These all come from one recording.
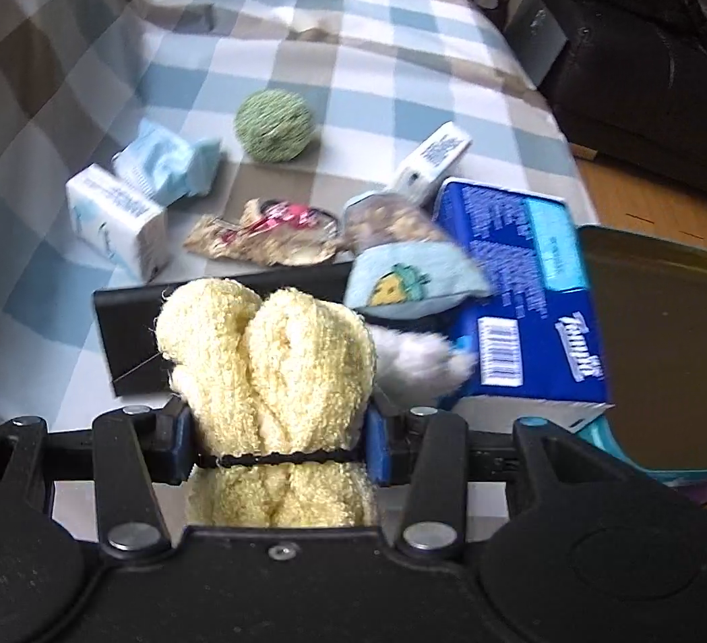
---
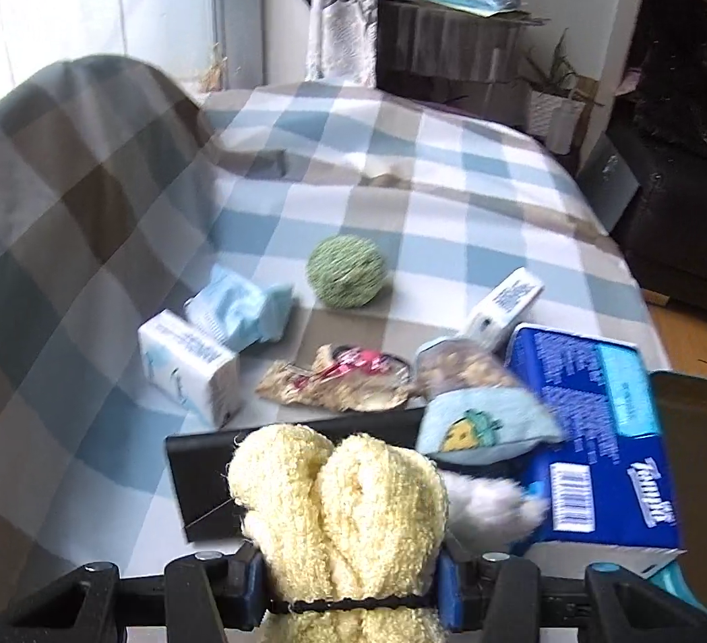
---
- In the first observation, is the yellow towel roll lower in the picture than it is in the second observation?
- No
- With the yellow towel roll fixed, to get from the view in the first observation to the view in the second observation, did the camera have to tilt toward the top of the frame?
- Yes
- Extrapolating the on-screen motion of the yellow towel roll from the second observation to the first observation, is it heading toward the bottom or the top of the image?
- The top
